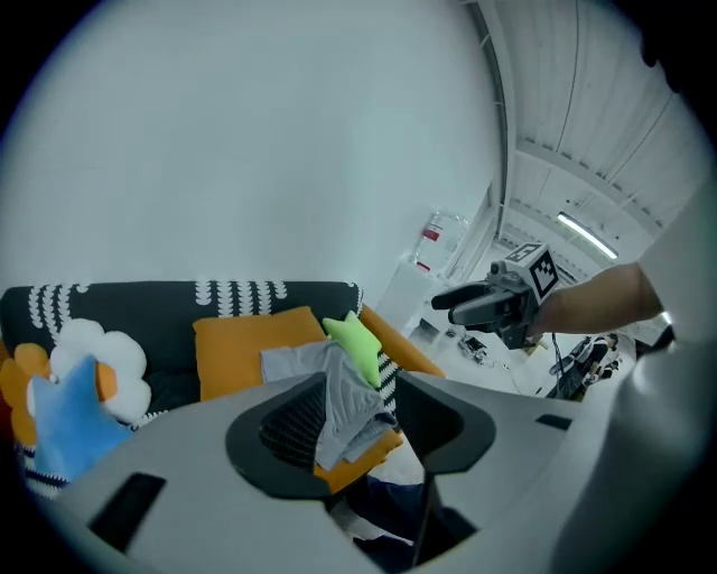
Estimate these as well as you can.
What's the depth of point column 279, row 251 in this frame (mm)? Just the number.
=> 575
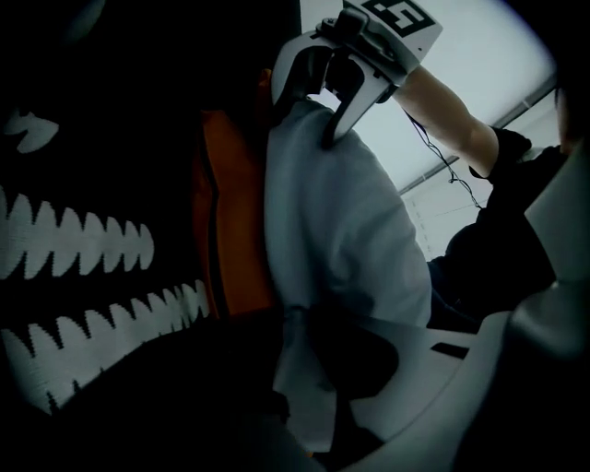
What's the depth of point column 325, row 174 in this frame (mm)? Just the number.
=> 114
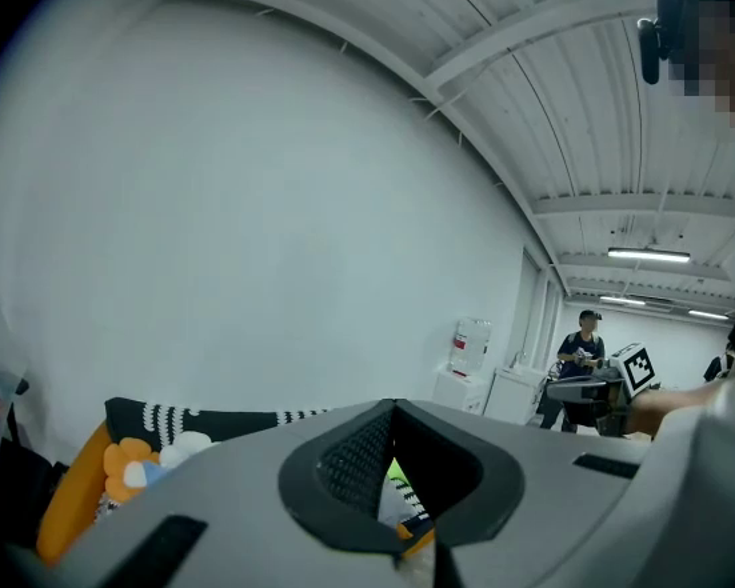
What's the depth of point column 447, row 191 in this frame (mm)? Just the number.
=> 1312
